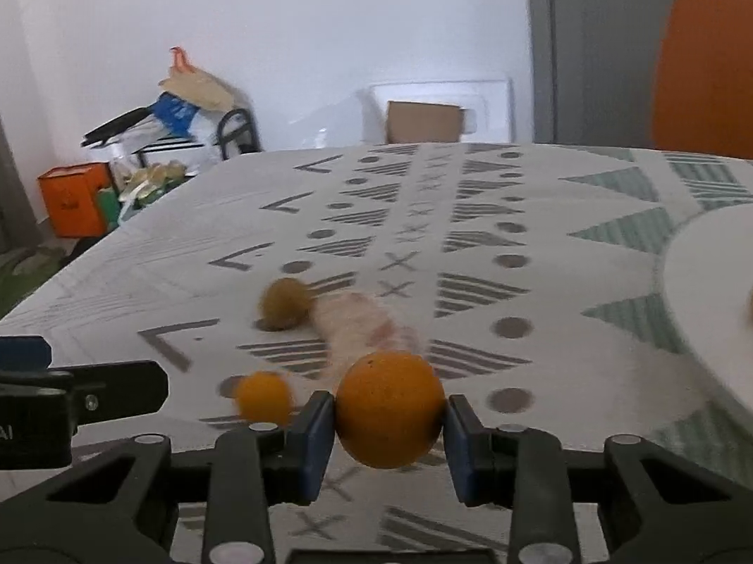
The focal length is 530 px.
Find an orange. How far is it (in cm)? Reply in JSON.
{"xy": [390, 399], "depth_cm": 13.1}
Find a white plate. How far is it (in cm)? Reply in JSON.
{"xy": [715, 269], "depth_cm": 22.8}
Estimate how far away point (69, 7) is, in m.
1.763
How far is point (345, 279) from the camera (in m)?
0.295
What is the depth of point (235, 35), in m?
1.691
